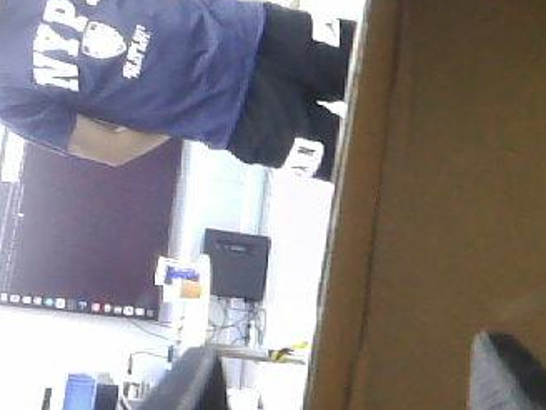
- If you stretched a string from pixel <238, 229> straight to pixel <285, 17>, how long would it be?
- 4.26 m
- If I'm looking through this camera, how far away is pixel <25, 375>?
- 5.89 m
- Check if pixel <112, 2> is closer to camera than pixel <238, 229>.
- yep
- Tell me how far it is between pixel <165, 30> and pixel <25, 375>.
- 4.47 m
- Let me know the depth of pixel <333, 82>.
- 2.11 m
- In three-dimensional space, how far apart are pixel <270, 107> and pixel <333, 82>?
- 0.20 m
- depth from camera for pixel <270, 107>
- 2.02 m
